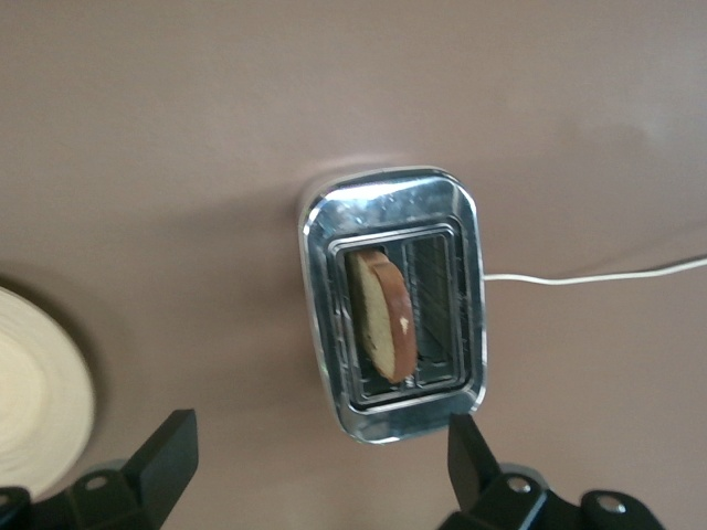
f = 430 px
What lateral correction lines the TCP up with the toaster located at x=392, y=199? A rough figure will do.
Just about 4 cm right.
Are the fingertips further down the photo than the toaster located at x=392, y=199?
Yes.
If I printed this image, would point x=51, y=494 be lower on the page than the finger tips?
Yes.
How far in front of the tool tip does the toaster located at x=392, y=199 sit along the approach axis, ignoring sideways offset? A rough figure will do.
Roughly 20 cm ahead of the tips.
